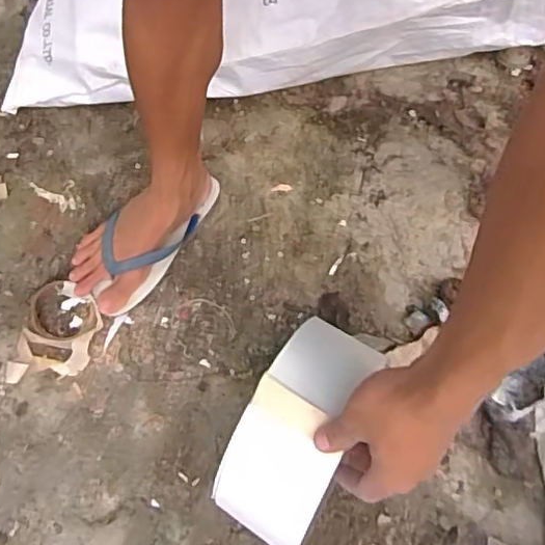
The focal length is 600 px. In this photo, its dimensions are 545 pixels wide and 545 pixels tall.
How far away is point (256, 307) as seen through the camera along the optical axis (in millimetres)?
828

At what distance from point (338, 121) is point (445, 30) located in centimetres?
20.3

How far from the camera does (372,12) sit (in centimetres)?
80.7

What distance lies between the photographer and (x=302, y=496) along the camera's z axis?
0.550m

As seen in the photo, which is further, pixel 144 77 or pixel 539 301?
pixel 144 77

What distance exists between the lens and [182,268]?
841 mm

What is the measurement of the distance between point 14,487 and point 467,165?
0.735 meters

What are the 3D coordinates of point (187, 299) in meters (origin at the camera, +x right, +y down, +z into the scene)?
(-0.120, 0.032, 0.826)

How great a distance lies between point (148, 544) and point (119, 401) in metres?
0.153

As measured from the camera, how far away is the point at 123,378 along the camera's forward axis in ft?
2.516

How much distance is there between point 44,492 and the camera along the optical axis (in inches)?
27.58

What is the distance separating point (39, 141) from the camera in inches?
36.17

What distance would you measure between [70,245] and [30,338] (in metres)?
0.146

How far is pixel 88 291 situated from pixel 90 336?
0.060m

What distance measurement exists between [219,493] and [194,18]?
439mm

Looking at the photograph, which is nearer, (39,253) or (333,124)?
(39,253)

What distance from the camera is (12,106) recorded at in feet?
3.082

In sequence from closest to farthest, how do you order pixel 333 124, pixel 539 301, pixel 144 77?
pixel 539 301 < pixel 144 77 < pixel 333 124

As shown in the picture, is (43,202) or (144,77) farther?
(43,202)

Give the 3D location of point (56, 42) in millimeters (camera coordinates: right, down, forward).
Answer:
(-350, -374, 886)

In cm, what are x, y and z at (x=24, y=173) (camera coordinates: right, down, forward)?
(-39.2, -15.5, 88.7)

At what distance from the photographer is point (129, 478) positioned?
2.355 ft

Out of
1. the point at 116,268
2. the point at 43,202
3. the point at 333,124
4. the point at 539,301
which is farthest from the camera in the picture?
the point at 333,124
